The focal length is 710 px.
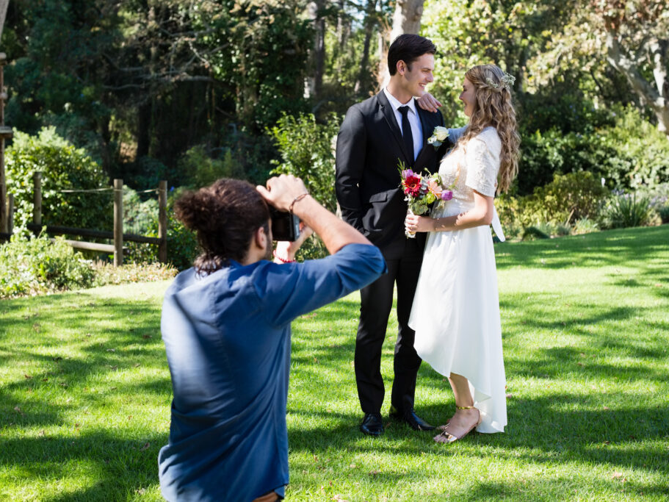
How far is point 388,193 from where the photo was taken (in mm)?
4002

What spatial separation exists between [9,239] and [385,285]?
896 centimetres

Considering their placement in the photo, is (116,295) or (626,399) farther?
(116,295)

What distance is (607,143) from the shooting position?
1924cm

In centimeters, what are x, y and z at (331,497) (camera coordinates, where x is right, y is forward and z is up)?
(-1, 335, -117)

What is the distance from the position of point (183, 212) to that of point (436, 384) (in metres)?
3.41

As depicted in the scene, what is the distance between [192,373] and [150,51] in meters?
23.4

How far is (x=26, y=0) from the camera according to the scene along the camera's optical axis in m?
21.0

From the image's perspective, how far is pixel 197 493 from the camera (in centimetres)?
204

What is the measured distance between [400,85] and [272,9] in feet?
58.9

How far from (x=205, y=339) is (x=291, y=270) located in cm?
31

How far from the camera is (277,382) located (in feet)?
7.11

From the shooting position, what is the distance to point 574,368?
5.25m

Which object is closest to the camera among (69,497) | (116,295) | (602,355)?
(69,497)

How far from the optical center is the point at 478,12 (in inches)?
706

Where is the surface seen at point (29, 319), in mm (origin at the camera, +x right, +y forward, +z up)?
(-3006, 6891, -672)

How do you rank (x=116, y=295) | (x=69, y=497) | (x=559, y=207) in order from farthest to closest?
(x=559, y=207) > (x=116, y=295) > (x=69, y=497)

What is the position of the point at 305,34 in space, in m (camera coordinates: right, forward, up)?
(-0.89, 21.41, 6.56)

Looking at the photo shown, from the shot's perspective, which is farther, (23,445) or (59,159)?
(59,159)

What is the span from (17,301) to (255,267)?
22.4ft

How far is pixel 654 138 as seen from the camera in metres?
19.7

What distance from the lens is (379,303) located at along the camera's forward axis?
4017 millimetres
